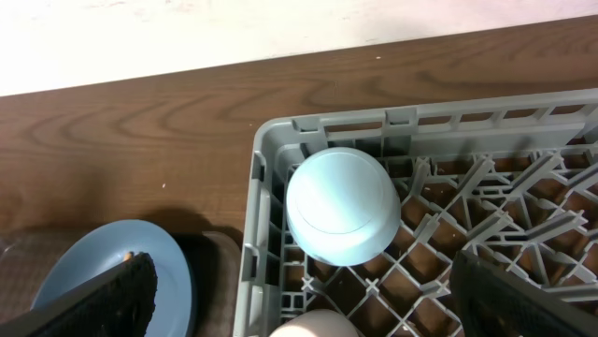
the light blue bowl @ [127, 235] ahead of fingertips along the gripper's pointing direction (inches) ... 9
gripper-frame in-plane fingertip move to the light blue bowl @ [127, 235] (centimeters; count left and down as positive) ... 22, 17
